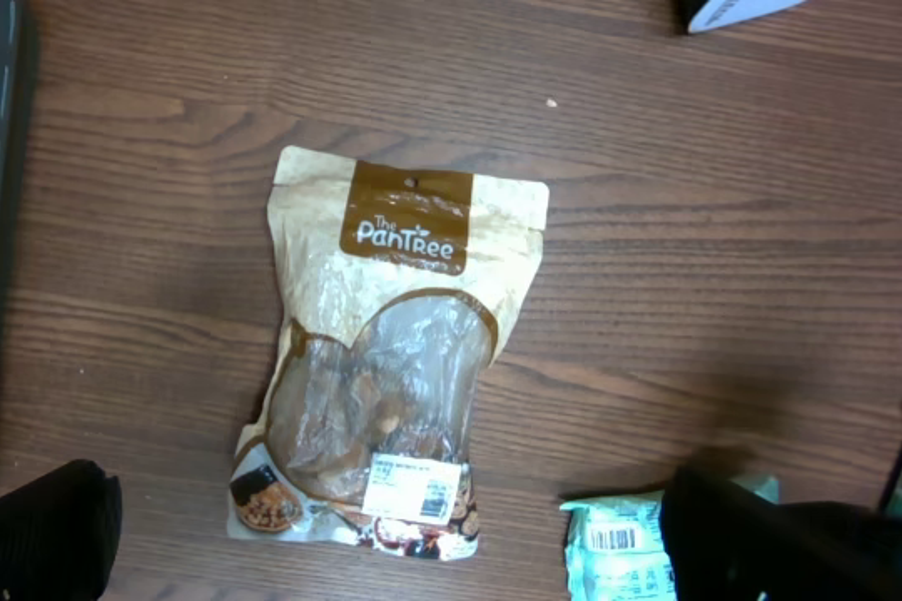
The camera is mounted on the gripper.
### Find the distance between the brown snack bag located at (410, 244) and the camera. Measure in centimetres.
About 29.8 centimetres.

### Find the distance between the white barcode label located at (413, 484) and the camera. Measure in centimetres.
About 29.5 centimetres.

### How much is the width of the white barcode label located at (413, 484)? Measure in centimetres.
About 4.9 centimetres.

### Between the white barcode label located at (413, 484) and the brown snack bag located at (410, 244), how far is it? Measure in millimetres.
About 131 millimetres.

